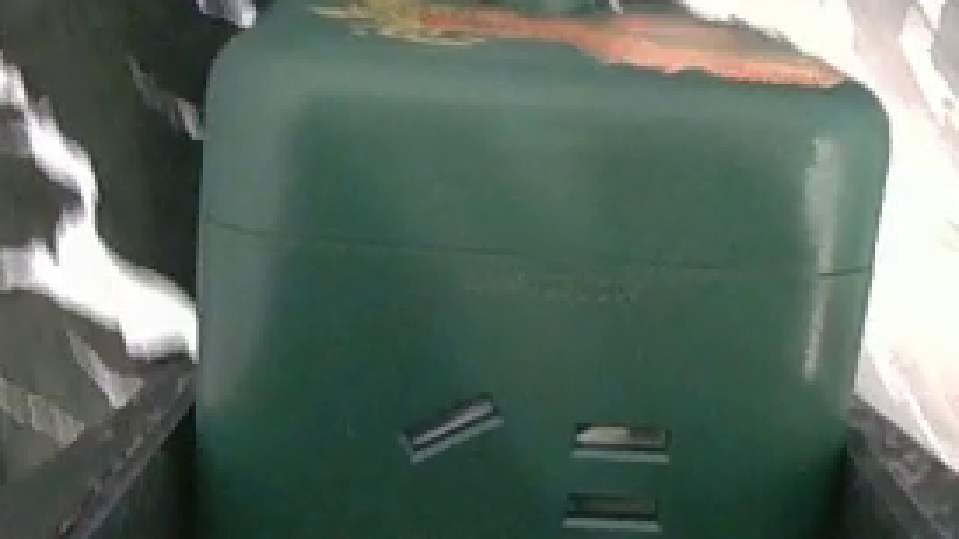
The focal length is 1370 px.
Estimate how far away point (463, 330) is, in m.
0.109
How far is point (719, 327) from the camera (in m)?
0.110
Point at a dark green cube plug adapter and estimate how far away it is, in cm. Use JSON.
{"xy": [533, 250], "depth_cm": 10.7}
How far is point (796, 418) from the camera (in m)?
0.113
